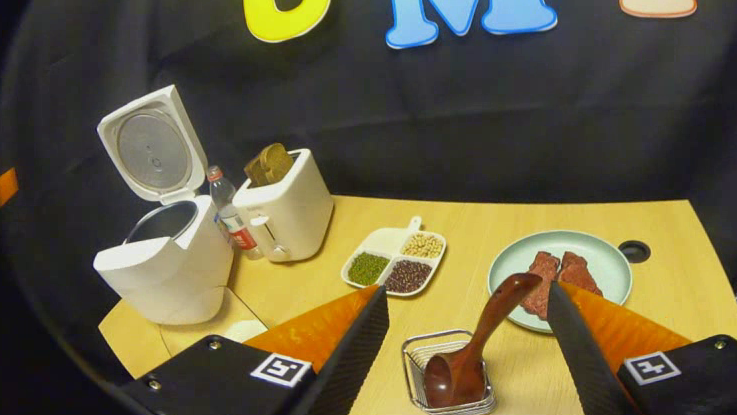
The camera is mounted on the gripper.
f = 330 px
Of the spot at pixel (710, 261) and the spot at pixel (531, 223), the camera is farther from the spot at pixel (531, 223).
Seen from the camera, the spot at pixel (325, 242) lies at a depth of 25 in.
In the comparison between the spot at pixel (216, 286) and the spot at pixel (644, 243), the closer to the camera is the spot at pixel (644, 243).
